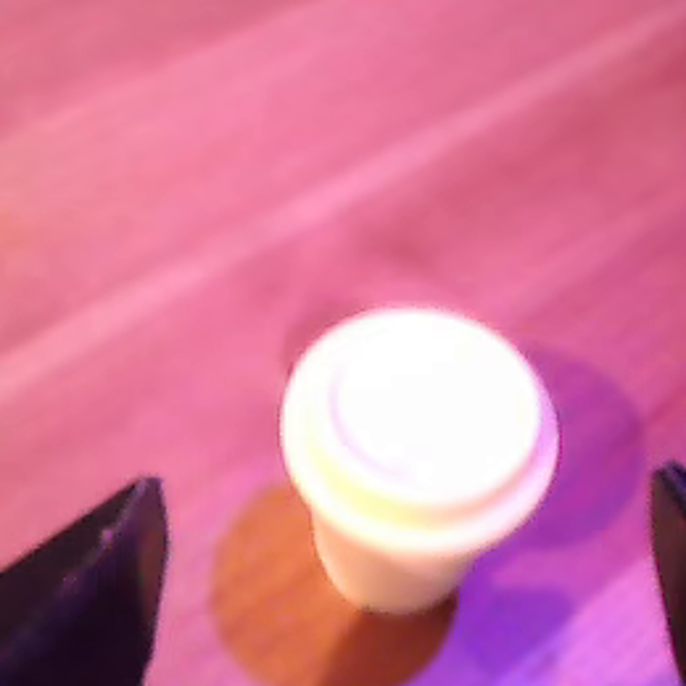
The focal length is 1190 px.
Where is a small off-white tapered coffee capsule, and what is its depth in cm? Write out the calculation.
Position in the image: (415, 449)
Edge pixels: (301, 495), (549, 404)
Span in pixels = √((549 − 301)² + (495 − 404)²) = 264 px
True span ≈ 3.5 cm
Distance from the camera = focal length × true span ÷ span in pixels = 1190 × 3.5 ÷ 264 = 15.8 cm
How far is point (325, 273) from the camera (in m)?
0.224
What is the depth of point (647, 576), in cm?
19.1
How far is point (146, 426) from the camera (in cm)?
20.1
